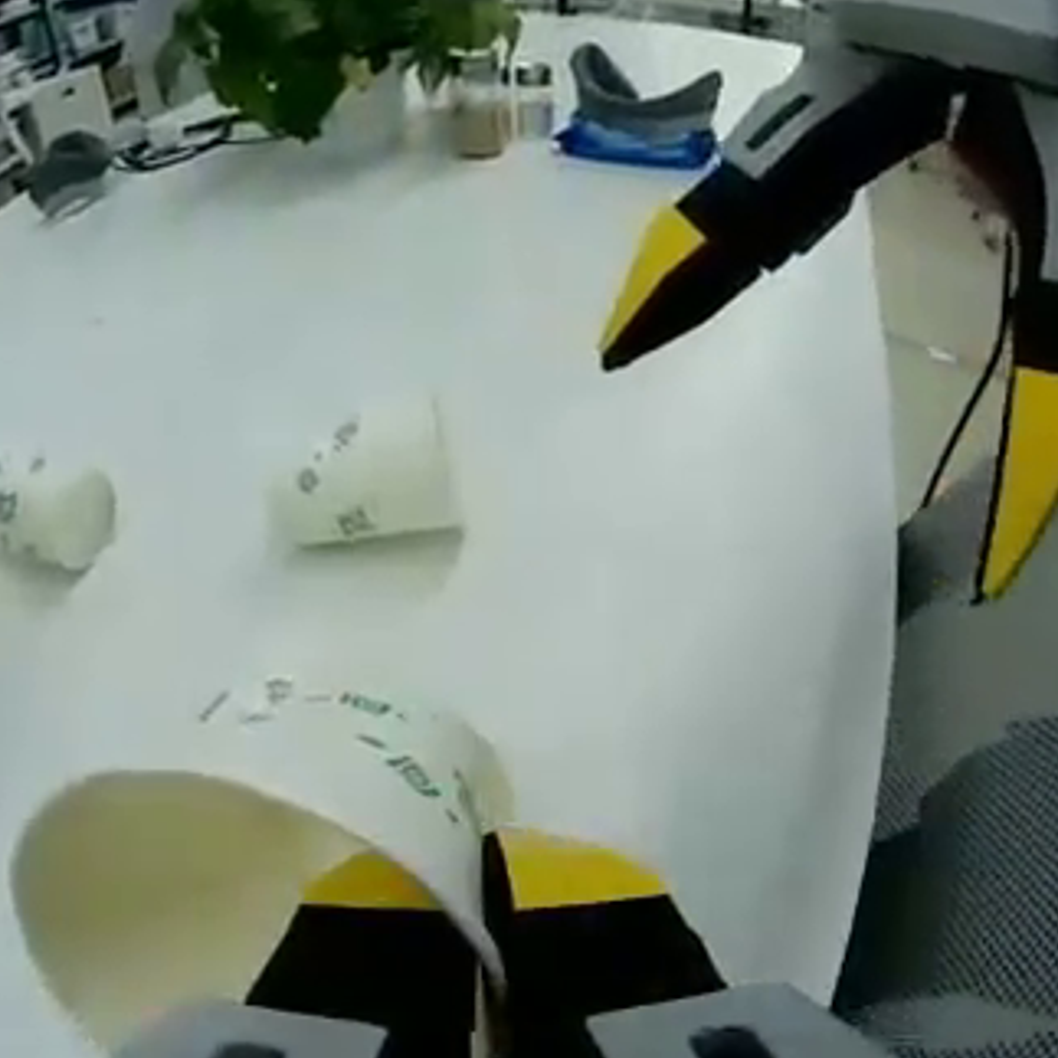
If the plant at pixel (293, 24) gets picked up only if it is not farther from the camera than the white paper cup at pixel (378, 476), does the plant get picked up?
no
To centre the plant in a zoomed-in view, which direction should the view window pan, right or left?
left
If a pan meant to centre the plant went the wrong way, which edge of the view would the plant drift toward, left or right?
left
